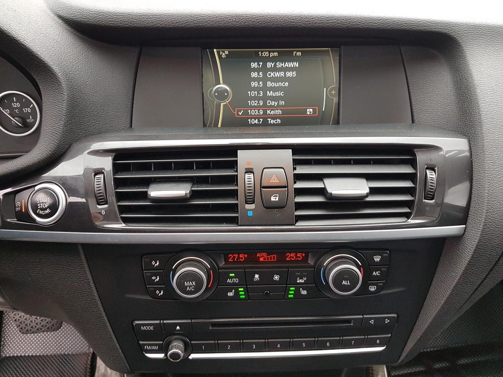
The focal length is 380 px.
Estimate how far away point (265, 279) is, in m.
0.318
